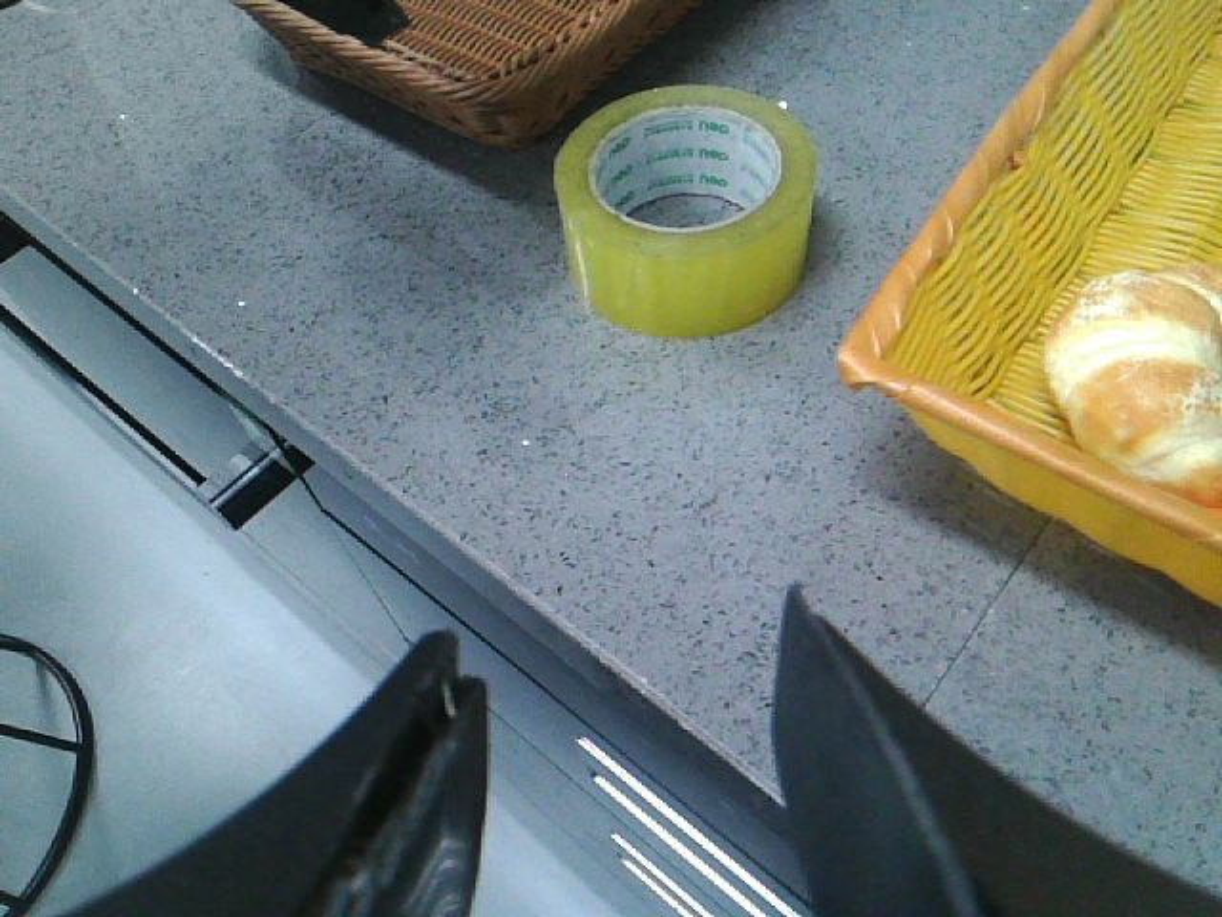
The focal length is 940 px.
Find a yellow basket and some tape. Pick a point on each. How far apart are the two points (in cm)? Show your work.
Yellow basket: pixel (1093, 180), depth ≈ 40.6 cm
Tape: pixel (718, 153), depth ≈ 43.6 cm
Offset in the image plane ≈ 15.8 cm
Depth offset = 43.6 − 40.6 = 3.0 cm
Total distance = √(offset in the image plane² + depth offset²) = √(15.8² + 3.0²) = 16.1 cm
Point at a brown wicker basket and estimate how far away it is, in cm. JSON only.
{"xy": [520, 90], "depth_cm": 41.9}
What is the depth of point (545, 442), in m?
0.382
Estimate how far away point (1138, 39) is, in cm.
42.4
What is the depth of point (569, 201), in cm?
39.4
